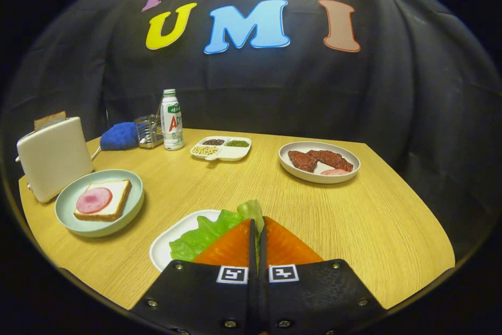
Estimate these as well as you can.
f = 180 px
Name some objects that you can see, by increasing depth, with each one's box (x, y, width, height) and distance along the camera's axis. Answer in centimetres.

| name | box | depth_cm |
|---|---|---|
| cooked brown meat | [288, 151, 31, 22] | 42.5 |
| cooked brown meat | [307, 150, 47, 22] | 45.1 |
| blue cloth | [100, 122, 39, 29] | 45.9 |
| white bottle | [160, 89, 24, 61] | 45.9 |
| white plate | [190, 136, 62, 25] | 46.3 |
| metal wire basket | [134, 115, 29, 33] | 49.0 |
| white plate | [278, 141, 83, 43] | 51.9 |

